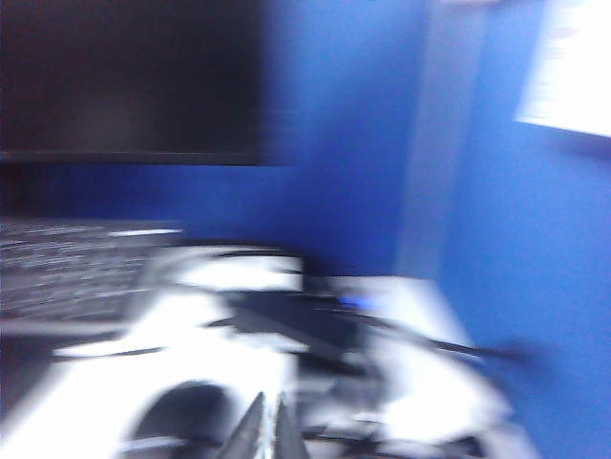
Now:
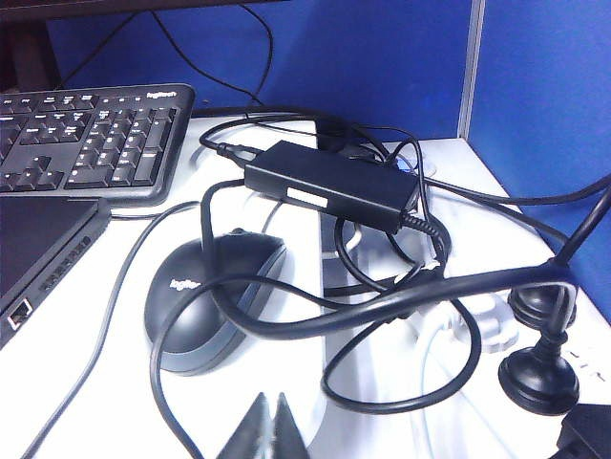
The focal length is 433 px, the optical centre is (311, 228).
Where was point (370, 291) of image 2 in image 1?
[331, 440]
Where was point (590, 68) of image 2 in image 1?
[518, 246]
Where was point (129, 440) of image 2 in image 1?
out of view
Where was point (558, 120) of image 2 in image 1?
[497, 282]
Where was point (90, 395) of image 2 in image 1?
out of view
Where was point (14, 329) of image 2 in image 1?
out of view
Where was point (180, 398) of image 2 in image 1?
out of view
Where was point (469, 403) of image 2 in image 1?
out of view
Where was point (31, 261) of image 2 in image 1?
out of view
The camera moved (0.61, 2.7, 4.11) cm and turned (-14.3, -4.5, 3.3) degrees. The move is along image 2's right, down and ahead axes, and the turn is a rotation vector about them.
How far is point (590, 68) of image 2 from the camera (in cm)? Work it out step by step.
In image 1: (518, 246)
Lens distortion: small
Without the rotation = (518, 246) rotated by (14.3, 4.5, -3.3) degrees = (565, 121)
Disparity in y = 121 - 68 = 53 px
Pixels from centre = 121 - 228 = -107 px
Depth = (focal length * move down - pixels from centre * move ahead) / disparity = (433 * 2.7 - (-107) * 4.11) / 53 = (1169.1 - (-439.77)) / 53 = 1608.87 / 53 = 30.4 cm
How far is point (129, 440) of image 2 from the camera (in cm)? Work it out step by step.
In image 1: out of view, so can't triangulate
Depth by eye ~ 18.3 cm
